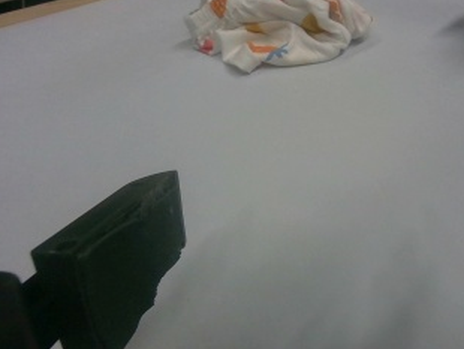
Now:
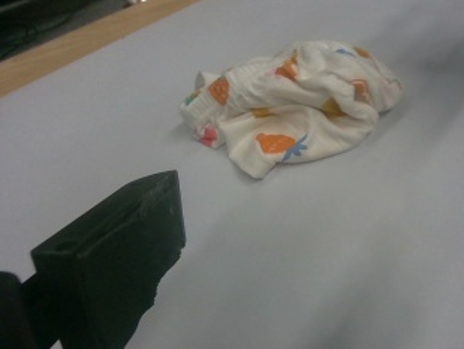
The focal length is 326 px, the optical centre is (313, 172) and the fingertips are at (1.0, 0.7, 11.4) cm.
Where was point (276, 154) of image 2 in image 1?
[261, 53]
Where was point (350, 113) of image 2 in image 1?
[326, 27]
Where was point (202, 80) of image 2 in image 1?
out of view
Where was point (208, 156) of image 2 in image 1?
[205, 60]
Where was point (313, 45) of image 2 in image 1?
out of view
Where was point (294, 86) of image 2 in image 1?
[279, 1]
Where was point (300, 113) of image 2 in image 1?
[284, 28]
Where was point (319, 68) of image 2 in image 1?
out of view
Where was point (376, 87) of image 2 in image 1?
[348, 9]
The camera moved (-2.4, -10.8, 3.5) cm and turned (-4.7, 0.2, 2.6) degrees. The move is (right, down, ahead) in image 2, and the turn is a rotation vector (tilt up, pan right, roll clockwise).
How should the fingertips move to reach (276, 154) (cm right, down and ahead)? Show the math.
In image 1: (261, 53)
Lens distortion: small
Without the rotation = (261, 53) rotated by (4.7, -0.2, -2.6) degrees = (252, 24)
Disparity in y = 24 - 154 = -130 px
Pixels from centre = 24 - 172 = -148 px
Depth = (focal length * move down - pixels from centre * move ahead) / disparity = (326 * (-10.8) - (-148) * 3.5) / (-130) = (-3520.8 - (-518)) / (-130) = -3002.8 / (-130) = 23.1 cm
Right of the camera = (x - centre x) * depth / focal length = (276 - 313) * 23.1 / 326 = -2.6 cm
Down from the camera = (y - centre y) * depth / focal length = (154 - 172) * 23.1 / 326 = -1.3 cm
Offset = (right, down, depth) - fingertips = (-2.6, -1.3, 23.1) - (1.0, 0.7, 11.4) = (-3.6, -2.0, 11.7) cm
Is that point where the fingertips would close? no
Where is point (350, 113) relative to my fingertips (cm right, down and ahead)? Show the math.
In image 1: (326, 27)
Lens distortion: small
Without the rotation = (326, 27) rotated by (4.7, -0.2, -2.6) degrees = (318, -7)
Disparity in y = -7 - 113 = -120 px
Pixels from centre = -7 - 172 = -179 px
Depth = (focal length * move down - pixels from centre * move ahead) / disparity = (326 * (-10.8) - (-179) * 3.5) / (-120) = (-3520.8 - (-626.5)) / (-120) = -2894.3 / (-120) = 24.1 cm
Right of the camera = (x - centre x) * depth / focal length = (350 - 313) * 24.1 / 326 = 2.7 cm
Down from the camera = (y - centre y) * depth / focal length = (113 - 172) * 24.1 / 326 = -4.4 cm
Offset = (right, down, depth) - fingertips = (2.7, -4.4, 24.1) - (1.0, 0.7, 11.4) = (1.7, -5.1, 12.7) cm
Is that point where the fingertips would close? no
